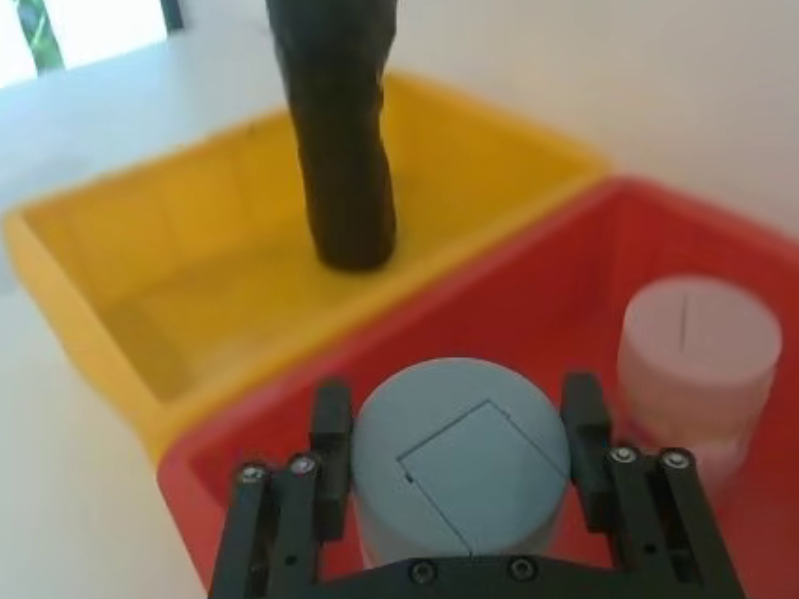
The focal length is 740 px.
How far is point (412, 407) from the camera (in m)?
0.158
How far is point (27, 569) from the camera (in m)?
0.276
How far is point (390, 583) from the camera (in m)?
0.110
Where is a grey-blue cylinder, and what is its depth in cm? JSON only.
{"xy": [451, 472], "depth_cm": 14.8}
